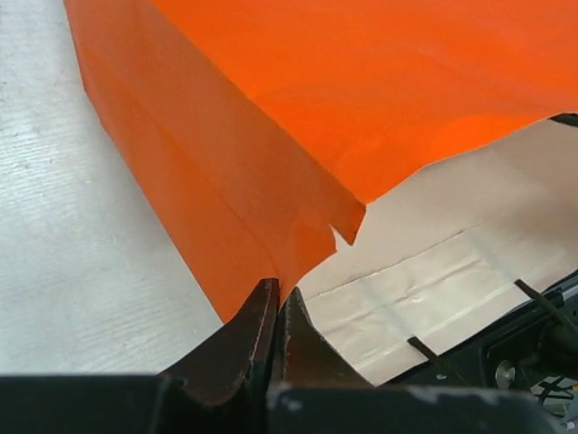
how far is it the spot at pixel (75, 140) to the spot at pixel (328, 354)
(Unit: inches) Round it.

roughly 11 inches

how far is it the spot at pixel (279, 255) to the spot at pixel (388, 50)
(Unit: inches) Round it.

roughly 3 inches

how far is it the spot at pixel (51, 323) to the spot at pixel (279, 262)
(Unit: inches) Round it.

roughly 9 inches

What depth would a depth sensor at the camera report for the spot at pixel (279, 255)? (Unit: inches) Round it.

roughly 5 inches

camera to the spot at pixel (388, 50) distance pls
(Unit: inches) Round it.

roughly 6 inches

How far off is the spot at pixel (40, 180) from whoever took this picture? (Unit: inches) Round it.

roughly 12 inches

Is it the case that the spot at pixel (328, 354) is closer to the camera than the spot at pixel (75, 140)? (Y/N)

Y

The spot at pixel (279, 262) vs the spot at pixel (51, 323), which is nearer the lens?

the spot at pixel (279, 262)

